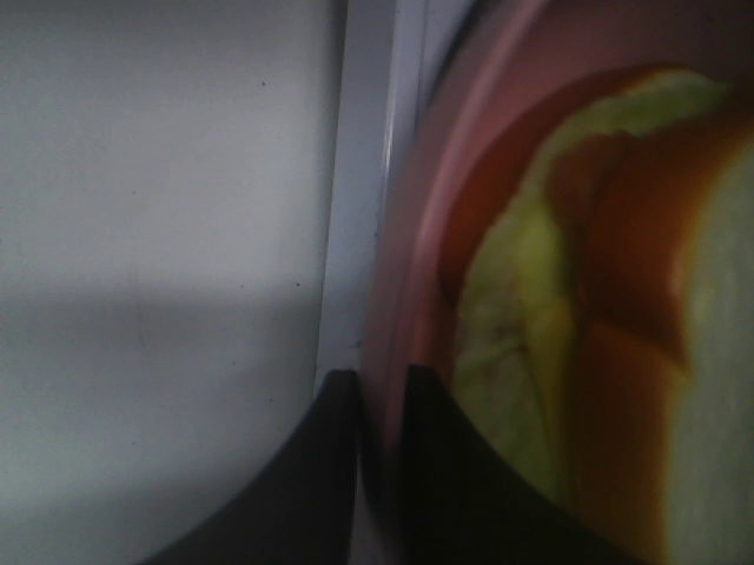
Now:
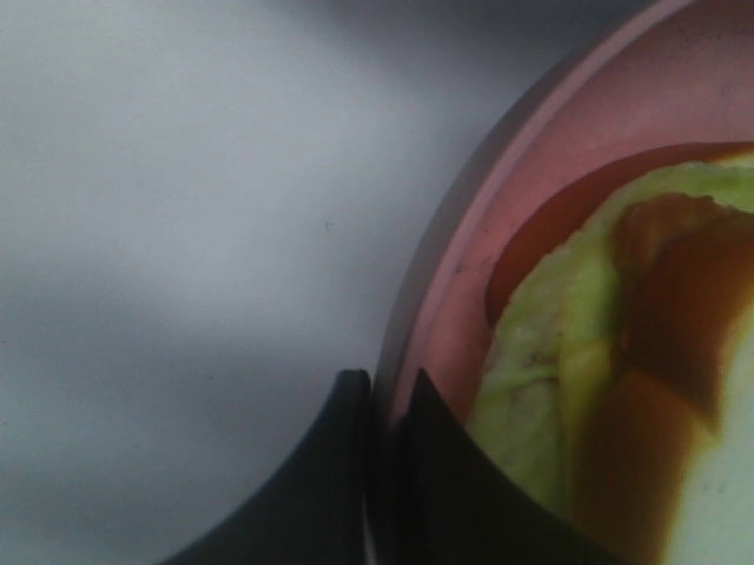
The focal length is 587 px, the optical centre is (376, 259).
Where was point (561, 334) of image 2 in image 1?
moved
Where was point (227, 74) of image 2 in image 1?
out of view
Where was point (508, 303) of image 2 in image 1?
moved
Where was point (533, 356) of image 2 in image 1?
moved
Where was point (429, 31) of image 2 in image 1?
out of view
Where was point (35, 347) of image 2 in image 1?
out of view
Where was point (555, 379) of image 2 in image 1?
moved
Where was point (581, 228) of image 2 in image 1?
moved
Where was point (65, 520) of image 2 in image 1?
out of view
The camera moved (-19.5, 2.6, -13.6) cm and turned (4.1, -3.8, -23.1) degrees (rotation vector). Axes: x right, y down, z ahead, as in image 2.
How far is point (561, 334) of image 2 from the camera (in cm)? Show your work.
Same point in image 1: it moved, so can't triangulate
Estimated depth ≈ 11.3 cm
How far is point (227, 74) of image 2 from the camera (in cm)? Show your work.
Same point in image 1: out of view, so can't triangulate
Estimated depth ≈ 21.3 cm
